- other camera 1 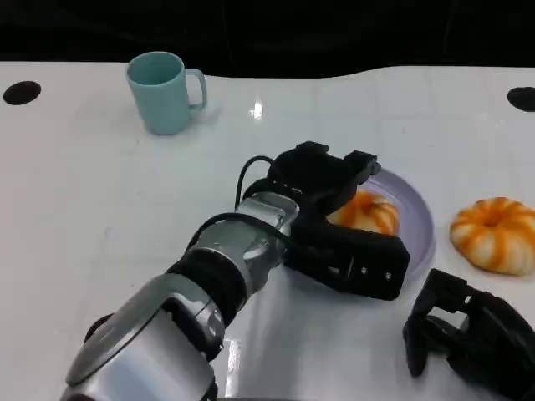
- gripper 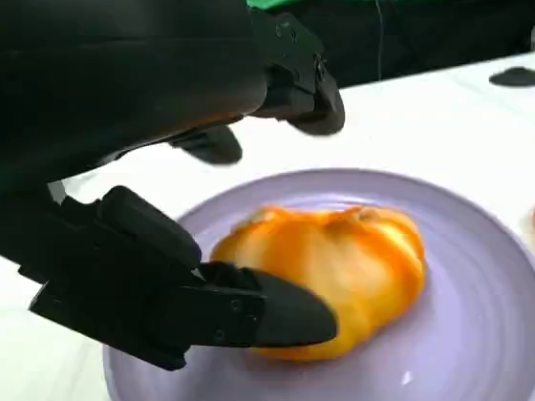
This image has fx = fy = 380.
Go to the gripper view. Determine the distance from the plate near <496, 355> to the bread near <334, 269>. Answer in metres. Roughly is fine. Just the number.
0.08
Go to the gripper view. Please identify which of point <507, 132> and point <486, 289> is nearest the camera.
point <486, 289>
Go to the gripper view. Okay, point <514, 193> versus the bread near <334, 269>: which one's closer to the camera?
bread near <334, 269>
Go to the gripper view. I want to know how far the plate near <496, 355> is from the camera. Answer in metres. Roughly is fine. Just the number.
0.15
